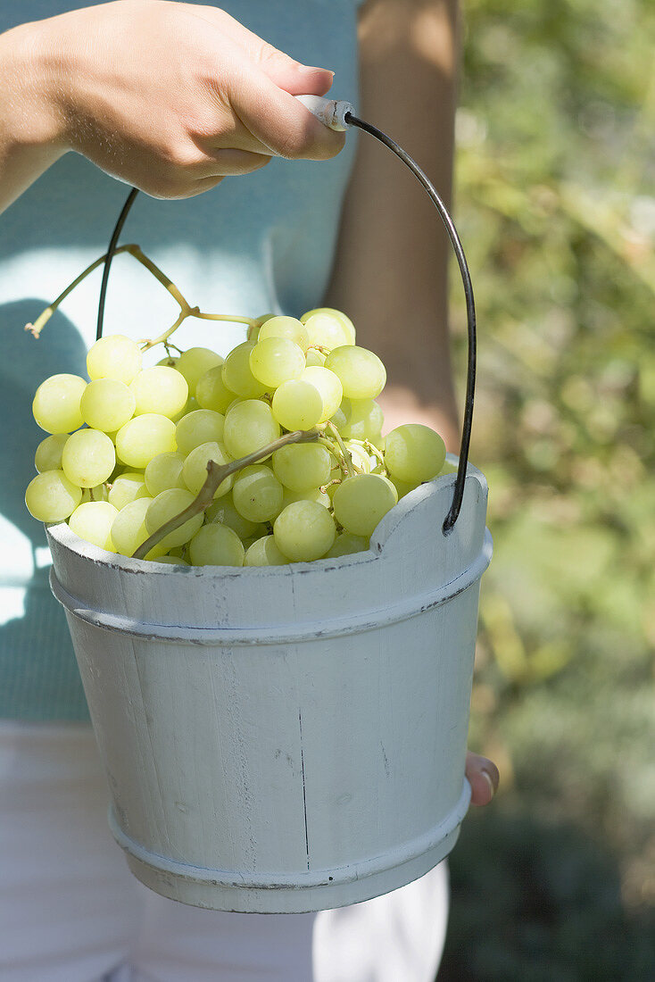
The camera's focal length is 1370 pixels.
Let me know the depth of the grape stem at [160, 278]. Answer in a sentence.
The distance between the camera and the grape stem at [160, 278] comes out to 551 mm.
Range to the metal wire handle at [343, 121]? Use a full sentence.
Seen from the camera, the metal wire handle at [343, 121] lies at a depth of 484 mm.
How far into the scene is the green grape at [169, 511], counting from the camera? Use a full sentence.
The estimated depth of the green grape at [169, 511] from the camera is 496 mm.
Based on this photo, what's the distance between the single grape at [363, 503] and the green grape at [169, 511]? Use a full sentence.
Taking depth into account, the single grape at [363, 503] and the green grape at [169, 511] are 70 mm apart.
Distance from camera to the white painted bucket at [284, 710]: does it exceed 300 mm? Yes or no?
yes
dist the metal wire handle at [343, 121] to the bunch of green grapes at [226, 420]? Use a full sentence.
The Euclidean distance from the metal wire handle at [343, 121] to the bunch of green grapes at [226, 420] measures 116 mm.
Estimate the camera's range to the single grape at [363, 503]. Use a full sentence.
In camera coordinates, the single grape at [363, 503] has a depth of 494 mm.
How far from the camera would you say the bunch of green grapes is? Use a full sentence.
Along the camera's viewing axis, the bunch of green grapes is 509 mm out.
